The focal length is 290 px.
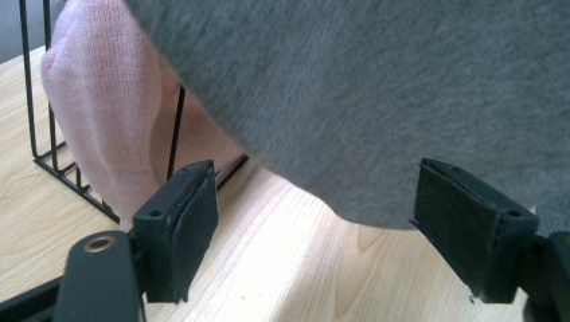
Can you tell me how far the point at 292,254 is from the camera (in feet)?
0.763

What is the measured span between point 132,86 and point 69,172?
0.639 feet

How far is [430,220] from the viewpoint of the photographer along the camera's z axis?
0.089 meters

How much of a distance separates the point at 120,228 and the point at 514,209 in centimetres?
24.0

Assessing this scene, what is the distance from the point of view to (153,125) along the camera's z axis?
0.155 metres

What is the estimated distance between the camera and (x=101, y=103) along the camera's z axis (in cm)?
12.7

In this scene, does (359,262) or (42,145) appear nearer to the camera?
(359,262)

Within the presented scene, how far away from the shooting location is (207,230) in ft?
0.293

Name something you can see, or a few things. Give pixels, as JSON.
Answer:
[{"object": "wire rack", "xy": [32, 134]}, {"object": "grey cloth", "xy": [375, 86]}]

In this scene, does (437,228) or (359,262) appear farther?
(359,262)

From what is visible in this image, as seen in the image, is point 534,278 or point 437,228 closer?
point 534,278

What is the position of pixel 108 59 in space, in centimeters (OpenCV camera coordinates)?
(-7.3, -4.2, 11.9)

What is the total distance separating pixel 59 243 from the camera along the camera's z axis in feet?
0.734

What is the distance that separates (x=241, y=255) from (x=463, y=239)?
0.596 ft

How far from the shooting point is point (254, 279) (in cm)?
21.8

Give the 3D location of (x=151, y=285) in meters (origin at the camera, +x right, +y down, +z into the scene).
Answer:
(-0.030, 0.029, 0.066)

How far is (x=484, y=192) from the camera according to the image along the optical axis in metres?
0.073
